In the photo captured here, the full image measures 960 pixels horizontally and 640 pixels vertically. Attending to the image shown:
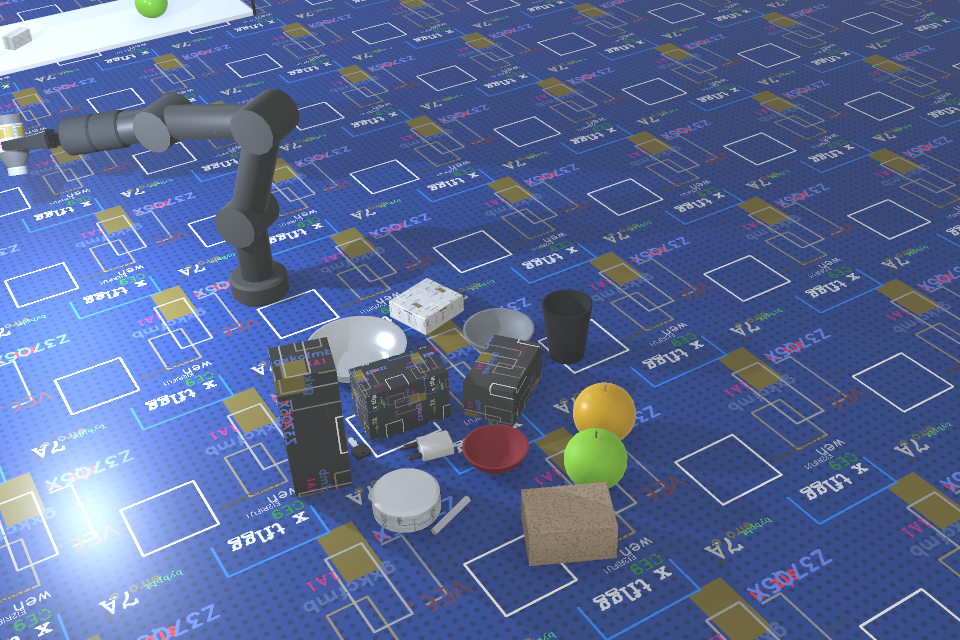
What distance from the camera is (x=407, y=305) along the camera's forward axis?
1.754m

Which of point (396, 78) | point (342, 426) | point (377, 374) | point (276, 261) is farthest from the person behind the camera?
point (396, 78)

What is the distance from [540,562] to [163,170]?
122.8cm

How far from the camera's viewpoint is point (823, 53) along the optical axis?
2537 millimetres

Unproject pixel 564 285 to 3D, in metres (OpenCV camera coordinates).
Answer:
(0.134, -0.055, 1.836)

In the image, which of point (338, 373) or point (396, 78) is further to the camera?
point (396, 78)

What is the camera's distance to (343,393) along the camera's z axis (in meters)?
1.635

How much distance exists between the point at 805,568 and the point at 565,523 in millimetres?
284

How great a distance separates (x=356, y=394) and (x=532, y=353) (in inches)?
9.81

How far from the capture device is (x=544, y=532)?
132.9 cm

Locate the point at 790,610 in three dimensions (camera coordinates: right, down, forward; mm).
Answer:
(347, 325, 1291)

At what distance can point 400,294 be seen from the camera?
177.9 centimetres

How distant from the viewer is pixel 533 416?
1.579m

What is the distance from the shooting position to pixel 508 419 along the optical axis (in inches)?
61.43

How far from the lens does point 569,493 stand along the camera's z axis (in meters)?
1.379

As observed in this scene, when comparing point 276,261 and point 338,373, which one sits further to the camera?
point 276,261

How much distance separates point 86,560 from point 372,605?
361 mm

